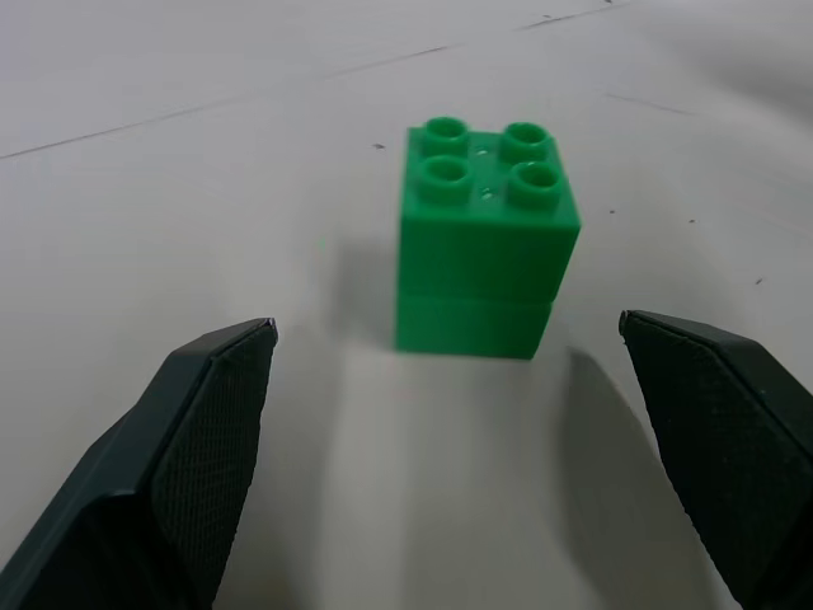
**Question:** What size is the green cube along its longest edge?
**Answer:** Approximately 0.05 m.

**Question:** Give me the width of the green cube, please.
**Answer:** Approximately 0.03 m.

